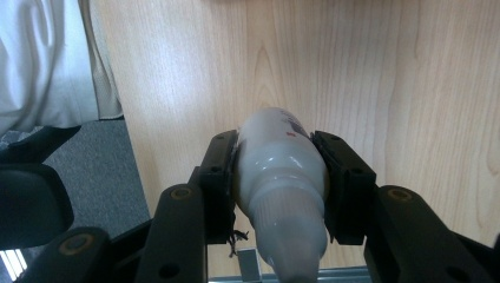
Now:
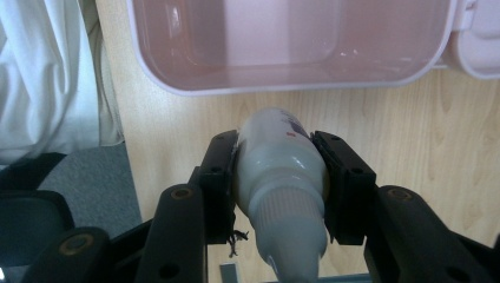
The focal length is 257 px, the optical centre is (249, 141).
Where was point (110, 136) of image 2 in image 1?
[109, 105]
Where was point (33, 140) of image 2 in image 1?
[17, 105]
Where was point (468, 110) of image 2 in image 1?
out of view
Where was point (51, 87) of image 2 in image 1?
[31, 37]
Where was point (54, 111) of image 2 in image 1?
[39, 69]
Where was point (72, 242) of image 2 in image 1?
on the gripper
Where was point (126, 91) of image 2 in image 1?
[118, 36]
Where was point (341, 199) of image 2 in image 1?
on the gripper
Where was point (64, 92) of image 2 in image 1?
[48, 44]
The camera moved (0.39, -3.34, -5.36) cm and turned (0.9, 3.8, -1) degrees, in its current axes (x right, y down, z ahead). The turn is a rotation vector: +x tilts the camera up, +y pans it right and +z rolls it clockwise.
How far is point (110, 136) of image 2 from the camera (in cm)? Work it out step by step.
Same point in image 1: (109, 105)
Lens distortion: small
With the camera's turn undone = (109, 105) rotated by (-0.9, -3.8, 1) degrees = (87, 105)
Disparity in y = 105 - 136 = -31 px
Pixels from centre = 105 - 141 = -36 px
Depth = (focal length * move down - pixels from centre * move ahead) / disparity = (257 * (-3.34) - (-36) * (-5.36)) / (-31) = (-858.38 - 192.96) / (-31) = -1051.34 / (-31) = 33.9 cm
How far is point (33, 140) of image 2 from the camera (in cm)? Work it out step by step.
Same point in image 1: (17, 105)
Lens distortion: small
With the camera's turn undone = (17, 105) rotated by (-0.9, -3.8, 1) degrees = (-15, 102)
Disparity in x = -15 - 33 = -48 px
Pixels from centre = -15 - 249 = -264 px
Depth = (focal length * move right - pixels from centre * move ahead) / disparity = (257 * 0.39 - (-264) * (-5.36)) / (-48) = (100.23 - 1415.04) / (-48) = -1314.81 / (-48) = 27.4 cm
